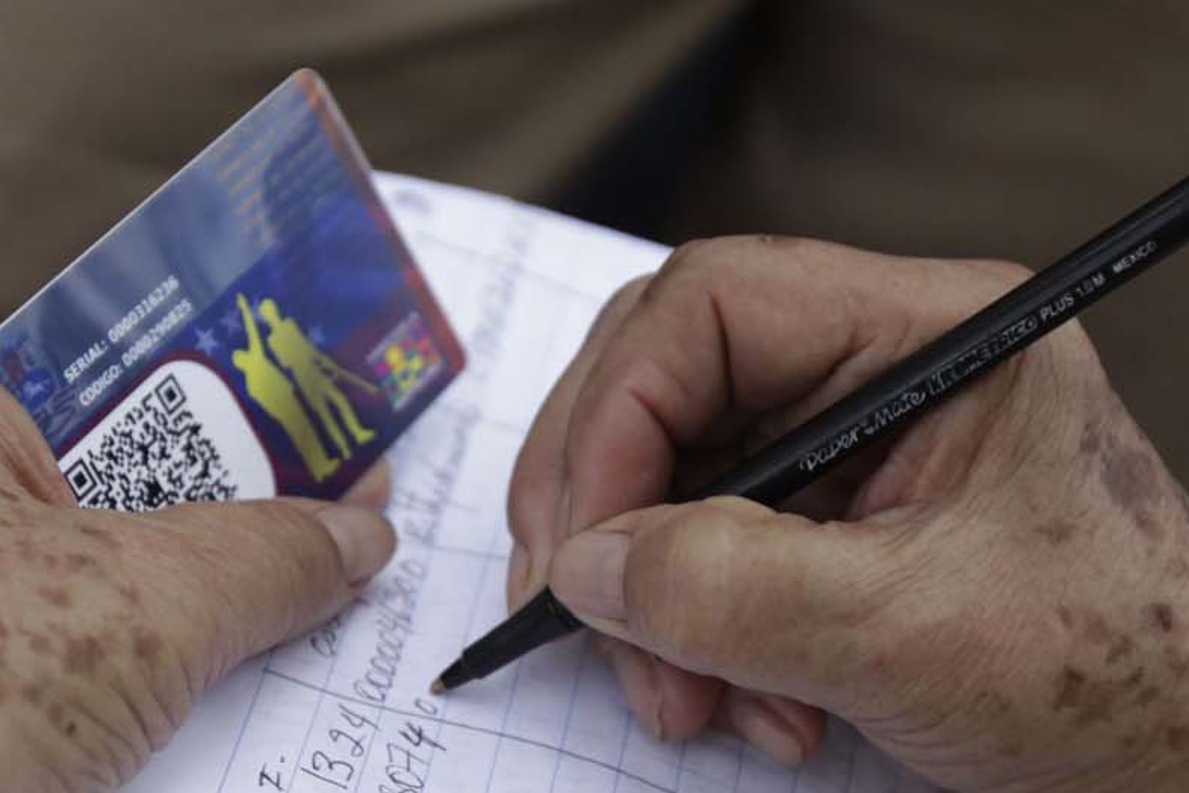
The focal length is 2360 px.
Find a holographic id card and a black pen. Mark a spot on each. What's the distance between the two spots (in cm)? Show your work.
Holographic id card: at (233, 324), depth ≈ 35.8 cm
Black pen: at (974, 345), depth ≈ 34.0 cm
Gap across the image ≈ 10.9 cm
Depth gap = 35.8 − 34.0 = 1.8 cm
Straight-line distance = √(gap across the image² + depth gap²) = √(10.9² + 1.8²) = 11.0 cm
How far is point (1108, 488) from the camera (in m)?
0.35
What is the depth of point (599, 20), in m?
0.49
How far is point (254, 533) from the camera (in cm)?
34.1
